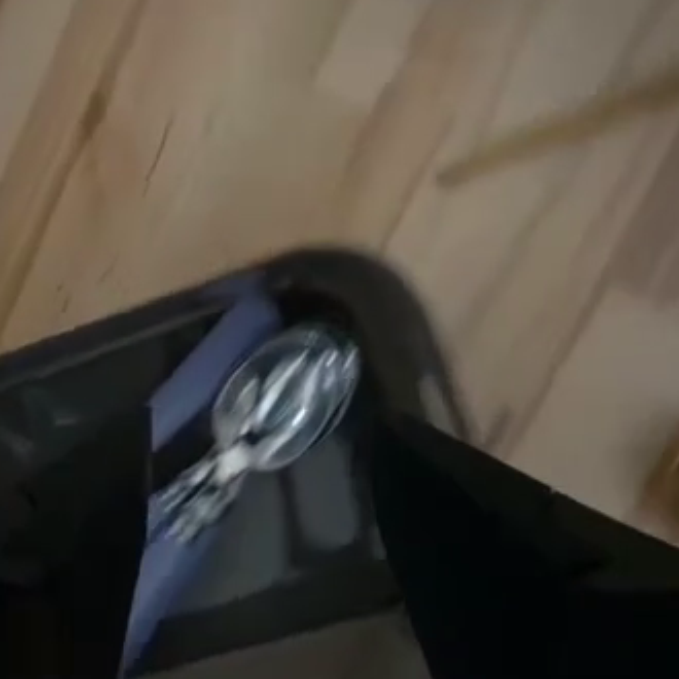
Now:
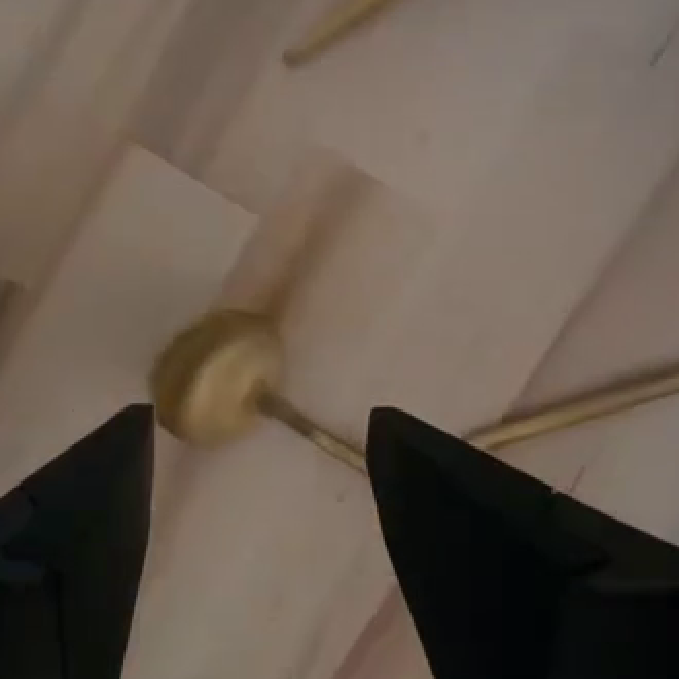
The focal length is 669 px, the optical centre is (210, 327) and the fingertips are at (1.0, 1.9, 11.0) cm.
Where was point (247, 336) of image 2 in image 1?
out of view
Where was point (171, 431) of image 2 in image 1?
[676, 518]
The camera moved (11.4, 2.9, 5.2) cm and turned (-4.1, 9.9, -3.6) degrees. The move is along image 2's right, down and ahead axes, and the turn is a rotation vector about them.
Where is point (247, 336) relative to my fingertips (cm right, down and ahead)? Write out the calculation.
Match in image 1: out of view, so can't triangulate
Estimated depth ≈ 18.6 cm
Right of the camera = (x - centre x) × depth / focal length = (247 - 210) × 18.6 / 669 = 1.0 cm
Down from the camera = (y - centre y) × depth / focal length = (336 - 327) × 18.6 / 669 = 0.3 cm
From the fingertips = (right, down, depth) - fingertips = (1.0, 0.3, 18.6) - (1.0, 1.9, 11.0) = (0.0, -1.6, 7.6) cm
Would the fingertips close on that exact spot? no
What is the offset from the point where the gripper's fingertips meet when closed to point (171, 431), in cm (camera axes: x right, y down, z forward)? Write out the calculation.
Match in image 1: (676, 518)
Lens distortion: small
Corrected for the turn = (676, 518) rotated by (4.1, -9.9, 3.6) degrees = (506, 474)
Shift in x = 506 - 171 = 335 px
Pixels from centre = 506 - 210 = 296 px
Depth = (focal length × move right - pixels from centre × move ahead) / shift = (669 × 11.4 - 296 × 5.2) / 335 = (7626.6 - 1539.2) / 335 = 6087.4 / 335 = 18.2 cm
Right of the camera = (x - centre x) × depth / focal length = (171 - 210) × 18.2 / 669 = -1.1 cm
Down from the camera = (y - centre y) × depth / focal length = (431 - 327) × 18.2 / 669 = 2.8 cm
From the fingertips = (right, down, depth) - fingertips = (-1.1, 2.8, 18.2) - (1.0, 1.9, 11.0) = (-2.1, 0.9, 7.2) cm
Would the fingertips close on that exact spot? no
